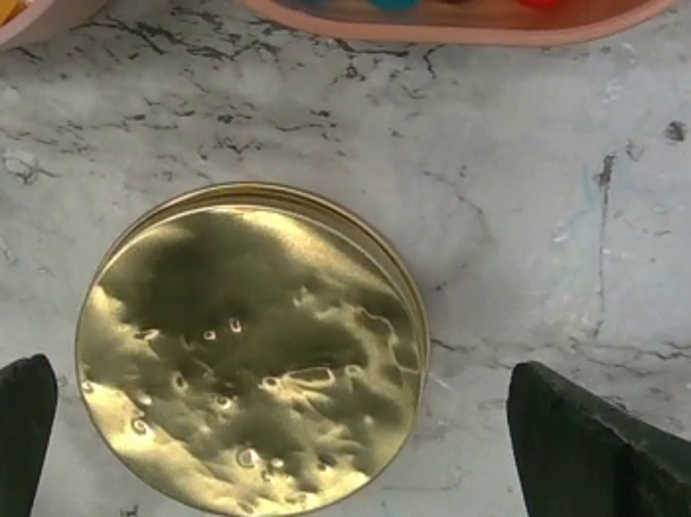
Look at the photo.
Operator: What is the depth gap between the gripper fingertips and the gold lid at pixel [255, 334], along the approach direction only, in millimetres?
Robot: Estimated 24 mm.
